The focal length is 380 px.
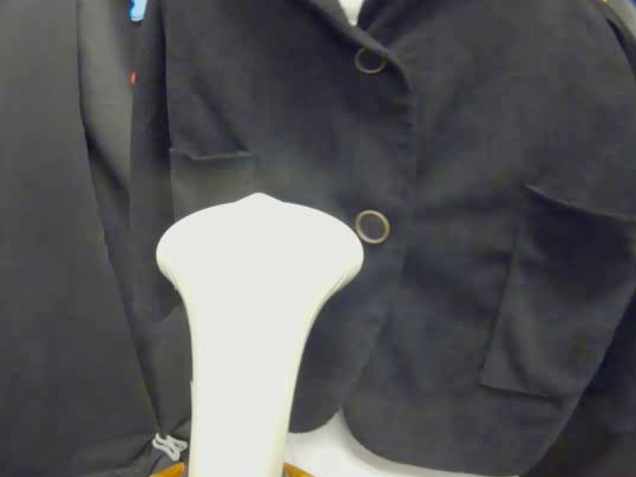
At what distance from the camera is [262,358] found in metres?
0.126

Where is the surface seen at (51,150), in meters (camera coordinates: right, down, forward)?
(-0.517, -0.242, 0.622)

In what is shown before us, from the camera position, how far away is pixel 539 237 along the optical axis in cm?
19.3

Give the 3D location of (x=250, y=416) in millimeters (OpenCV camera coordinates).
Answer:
(-21, 66, 111)

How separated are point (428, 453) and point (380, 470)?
5.3 centimetres

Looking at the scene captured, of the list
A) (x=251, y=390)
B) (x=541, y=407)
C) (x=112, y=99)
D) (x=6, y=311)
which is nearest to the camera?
(x=251, y=390)

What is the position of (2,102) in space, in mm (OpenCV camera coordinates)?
(-569, -362, 505)

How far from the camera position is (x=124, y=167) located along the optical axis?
691 mm

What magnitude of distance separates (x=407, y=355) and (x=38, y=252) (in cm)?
72.4

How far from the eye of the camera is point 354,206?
22.3 centimetres

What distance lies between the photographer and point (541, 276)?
194 mm

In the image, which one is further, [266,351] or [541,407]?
[541,407]

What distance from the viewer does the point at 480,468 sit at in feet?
0.714

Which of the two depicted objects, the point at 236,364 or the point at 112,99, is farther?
the point at 112,99

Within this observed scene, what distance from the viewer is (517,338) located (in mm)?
201

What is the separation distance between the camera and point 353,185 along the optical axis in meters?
0.222

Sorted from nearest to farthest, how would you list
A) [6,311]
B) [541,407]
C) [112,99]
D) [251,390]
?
[251,390], [541,407], [6,311], [112,99]

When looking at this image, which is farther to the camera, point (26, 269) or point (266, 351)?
point (26, 269)

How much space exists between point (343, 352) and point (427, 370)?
5.9 cm

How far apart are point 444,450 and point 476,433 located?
0.093 ft

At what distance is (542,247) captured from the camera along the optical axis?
19.3 cm

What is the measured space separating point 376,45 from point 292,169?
10.6cm

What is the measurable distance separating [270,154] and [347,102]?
6.2 cm
